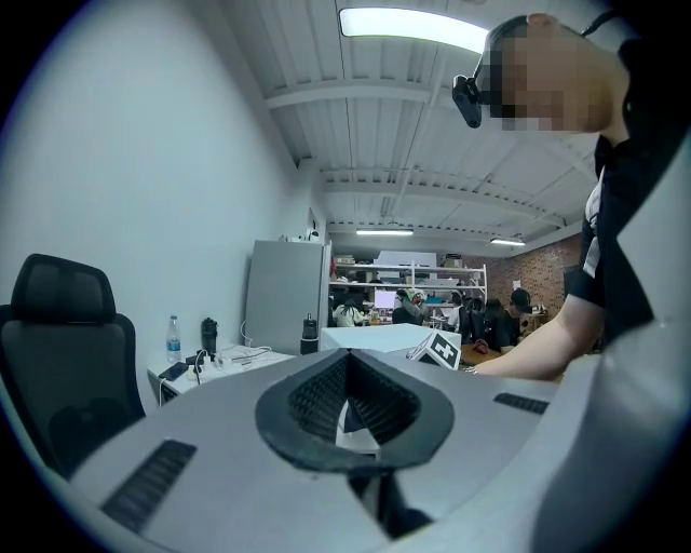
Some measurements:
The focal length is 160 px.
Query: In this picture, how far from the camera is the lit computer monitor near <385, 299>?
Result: 3.07 metres
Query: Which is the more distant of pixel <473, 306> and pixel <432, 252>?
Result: pixel <432, 252>
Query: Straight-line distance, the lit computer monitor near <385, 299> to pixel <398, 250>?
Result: 1.56 metres
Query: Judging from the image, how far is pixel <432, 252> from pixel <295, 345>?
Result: 4.12 metres
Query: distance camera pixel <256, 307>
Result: 0.99 metres
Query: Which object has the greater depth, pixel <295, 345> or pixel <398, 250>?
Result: pixel <398, 250>
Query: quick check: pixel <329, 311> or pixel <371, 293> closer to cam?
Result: pixel <329, 311>
